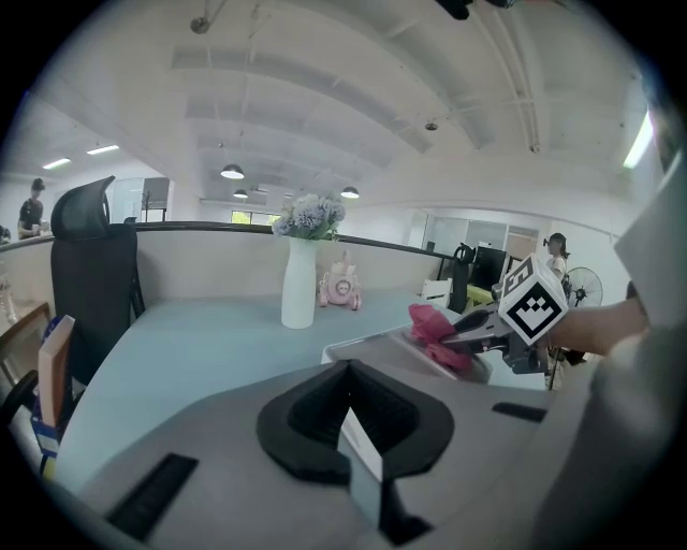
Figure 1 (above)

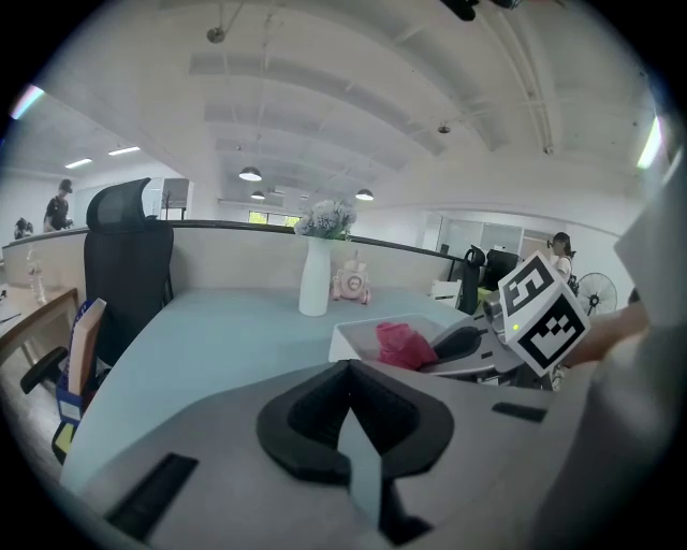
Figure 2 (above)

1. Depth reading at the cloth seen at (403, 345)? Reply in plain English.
In camera coordinates, the cloth seen at (403, 345) has a depth of 176 millimeters.
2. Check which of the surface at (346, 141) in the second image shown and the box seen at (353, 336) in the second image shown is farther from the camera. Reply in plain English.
Checking the surface at (346, 141) in the second image shown against the box seen at (353, 336) in the second image shown, the farther from the camera turns out to be the surface at (346, 141) in the second image shown.
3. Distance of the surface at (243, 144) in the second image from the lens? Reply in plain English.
Seen from the camera, the surface at (243, 144) in the second image lies at a depth of 3030 millimeters.
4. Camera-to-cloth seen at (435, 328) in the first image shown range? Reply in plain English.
Seen from the camera, the cloth seen at (435, 328) in the first image shown lies at a depth of 241 millimeters.
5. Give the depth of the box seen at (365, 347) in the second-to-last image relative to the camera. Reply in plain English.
Measured from the camera, the box seen at (365, 347) in the second-to-last image is 258 millimeters away.
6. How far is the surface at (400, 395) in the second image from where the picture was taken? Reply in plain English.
The depth of the surface at (400, 395) in the second image is 62 millimeters.
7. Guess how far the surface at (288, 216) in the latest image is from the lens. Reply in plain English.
The image puts the surface at (288, 216) in the latest image at a depth of 5580 millimeters.
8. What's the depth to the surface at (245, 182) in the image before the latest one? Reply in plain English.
The image puts the surface at (245, 182) in the image before the latest one at a depth of 4530 millimeters.
